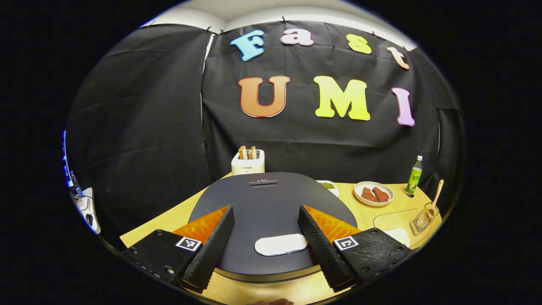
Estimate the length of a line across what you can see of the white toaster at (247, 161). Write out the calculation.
Real size: about 11.7 cm
Edges: (231, 163), (264, 160)
Size in pixels = sqrt((264 - 231)^2 + (163 - 160)^2) = 33 px
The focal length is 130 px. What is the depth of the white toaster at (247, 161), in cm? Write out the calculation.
Depth = focal length * real size / size in pixels = 130 * 11.7 / 33 = 46.1 cm
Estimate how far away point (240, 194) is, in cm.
19.8
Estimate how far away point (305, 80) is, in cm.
61.6
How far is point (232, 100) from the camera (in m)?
0.72
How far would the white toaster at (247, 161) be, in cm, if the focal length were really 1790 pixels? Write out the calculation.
Depth = focal length * real size / size in pixels = 1790 * 11.7 / 33 = 634.6 cm
